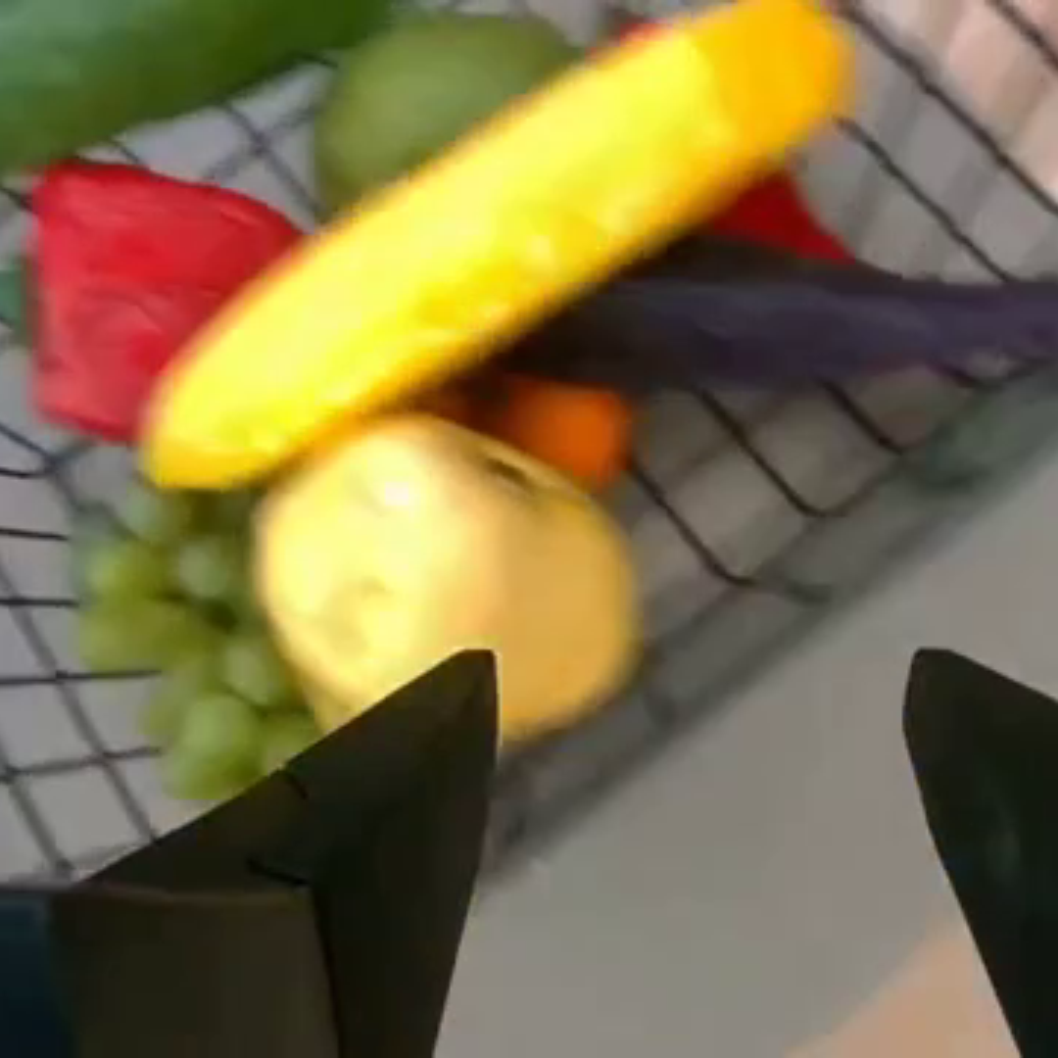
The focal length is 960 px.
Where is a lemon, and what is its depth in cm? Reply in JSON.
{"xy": [442, 565], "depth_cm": 15.6}
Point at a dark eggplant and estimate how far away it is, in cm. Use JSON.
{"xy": [836, 318], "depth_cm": 20.7}
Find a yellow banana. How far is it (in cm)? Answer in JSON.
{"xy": [495, 227], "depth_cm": 17.4}
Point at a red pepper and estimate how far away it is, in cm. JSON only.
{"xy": [124, 271], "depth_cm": 20.0}
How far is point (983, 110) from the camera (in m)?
0.279
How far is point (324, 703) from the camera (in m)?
0.172
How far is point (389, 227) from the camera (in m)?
0.176
